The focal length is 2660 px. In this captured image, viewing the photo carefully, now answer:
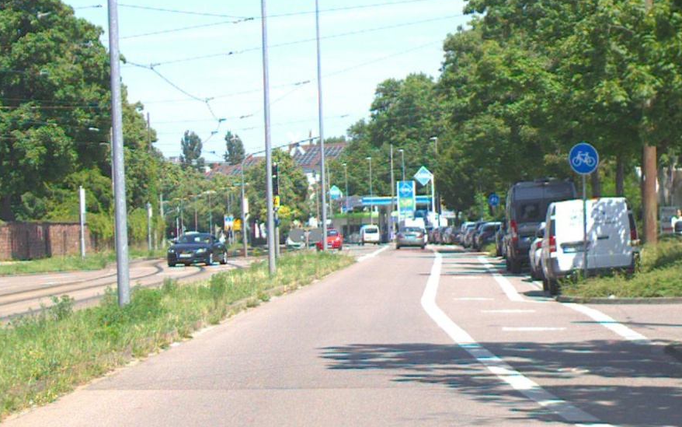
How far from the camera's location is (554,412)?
20.4 m

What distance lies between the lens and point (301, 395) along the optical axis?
73.0 feet

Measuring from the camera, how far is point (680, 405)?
21.1 m

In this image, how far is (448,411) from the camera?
20520 millimetres

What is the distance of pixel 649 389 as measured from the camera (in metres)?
23.1

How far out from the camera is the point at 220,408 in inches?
823

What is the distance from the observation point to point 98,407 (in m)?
21.2

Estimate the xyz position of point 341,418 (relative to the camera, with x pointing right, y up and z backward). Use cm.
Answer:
(0, -150, -1966)

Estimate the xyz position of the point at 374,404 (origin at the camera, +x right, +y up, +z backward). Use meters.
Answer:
(0.26, -1.51, -21.25)

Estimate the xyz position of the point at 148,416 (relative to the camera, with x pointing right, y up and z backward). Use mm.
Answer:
(-1459, -1527, -20132)

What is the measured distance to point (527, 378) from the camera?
2433 centimetres

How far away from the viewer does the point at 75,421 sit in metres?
19.6
